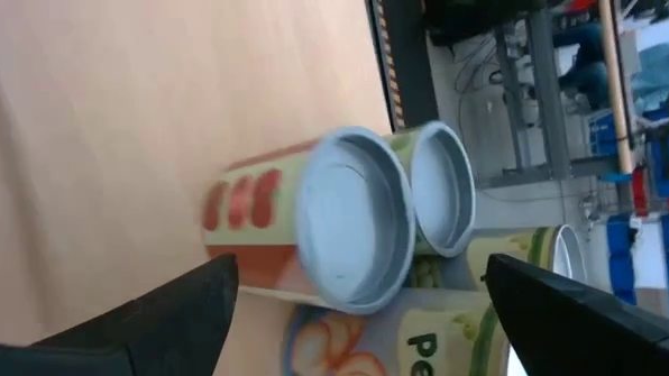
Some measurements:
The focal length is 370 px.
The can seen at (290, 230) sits 11 cm from the camera.
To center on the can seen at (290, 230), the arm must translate left.
